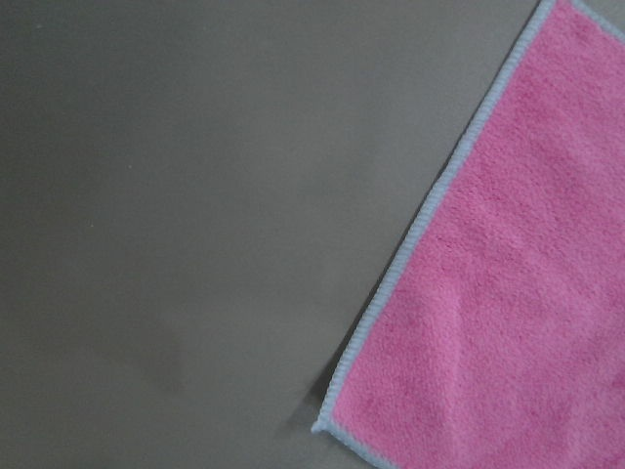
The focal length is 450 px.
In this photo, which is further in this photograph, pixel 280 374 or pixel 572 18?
pixel 572 18

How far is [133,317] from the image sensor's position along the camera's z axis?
19.3 centimetres

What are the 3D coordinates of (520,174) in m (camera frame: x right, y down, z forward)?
(0.100, -0.030, 0.219)

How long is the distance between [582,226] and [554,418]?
94mm

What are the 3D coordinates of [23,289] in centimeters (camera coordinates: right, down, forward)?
(-11.9, 2.2, 18.7)

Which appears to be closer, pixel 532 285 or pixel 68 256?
pixel 68 256

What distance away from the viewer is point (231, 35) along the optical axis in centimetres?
20.1

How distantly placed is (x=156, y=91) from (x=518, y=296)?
0.190 meters

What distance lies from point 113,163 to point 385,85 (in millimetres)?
126

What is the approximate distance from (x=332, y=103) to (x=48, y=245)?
0.137 meters

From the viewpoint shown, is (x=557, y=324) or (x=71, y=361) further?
(x=557, y=324)

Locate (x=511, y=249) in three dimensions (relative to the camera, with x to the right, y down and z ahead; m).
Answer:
(0.095, 0.006, 0.216)

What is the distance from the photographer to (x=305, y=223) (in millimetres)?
205

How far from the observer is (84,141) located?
19.1 cm

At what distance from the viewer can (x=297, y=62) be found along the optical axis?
205 millimetres

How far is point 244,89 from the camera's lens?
0.201 m

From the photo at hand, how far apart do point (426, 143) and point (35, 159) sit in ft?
0.562

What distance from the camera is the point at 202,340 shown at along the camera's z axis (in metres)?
0.197

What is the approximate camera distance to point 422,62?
0.701 feet

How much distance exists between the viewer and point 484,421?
8.38 inches

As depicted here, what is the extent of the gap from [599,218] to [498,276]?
6.1 cm
